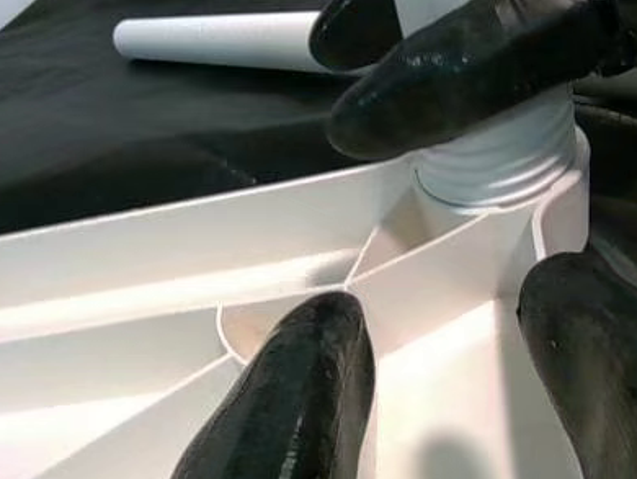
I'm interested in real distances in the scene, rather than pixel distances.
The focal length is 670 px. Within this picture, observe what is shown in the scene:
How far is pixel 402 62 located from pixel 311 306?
0.252ft

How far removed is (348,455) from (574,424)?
0.099 ft

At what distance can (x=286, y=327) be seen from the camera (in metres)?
0.09

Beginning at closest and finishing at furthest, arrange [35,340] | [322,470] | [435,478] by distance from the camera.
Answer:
[322,470], [435,478], [35,340]

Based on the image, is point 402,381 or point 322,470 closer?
point 322,470

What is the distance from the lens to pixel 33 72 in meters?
0.44

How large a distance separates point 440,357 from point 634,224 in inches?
3.25

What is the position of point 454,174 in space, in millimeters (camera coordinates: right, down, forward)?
(35, -17, 168)

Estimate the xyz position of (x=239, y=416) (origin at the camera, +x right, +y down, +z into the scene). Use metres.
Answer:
(-0.008, 0.018, 0.070)

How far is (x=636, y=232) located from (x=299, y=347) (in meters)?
0.16

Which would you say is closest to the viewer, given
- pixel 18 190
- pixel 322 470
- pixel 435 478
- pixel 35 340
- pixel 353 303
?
pixel 322 470

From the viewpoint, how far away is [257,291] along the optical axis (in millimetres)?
225

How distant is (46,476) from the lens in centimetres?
15.3

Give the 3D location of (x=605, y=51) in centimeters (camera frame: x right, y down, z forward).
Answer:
(6.4, -4.2, 14.1)

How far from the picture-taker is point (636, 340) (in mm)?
68

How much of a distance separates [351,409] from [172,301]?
165mm

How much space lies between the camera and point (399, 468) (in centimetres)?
15.1

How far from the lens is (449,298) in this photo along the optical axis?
0.569ft

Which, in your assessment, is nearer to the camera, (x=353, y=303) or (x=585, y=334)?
(x=585, y=334)

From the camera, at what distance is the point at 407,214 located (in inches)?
7.30

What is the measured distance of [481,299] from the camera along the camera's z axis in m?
0.18

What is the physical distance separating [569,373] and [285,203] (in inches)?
5.60

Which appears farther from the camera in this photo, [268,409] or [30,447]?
[30,447]
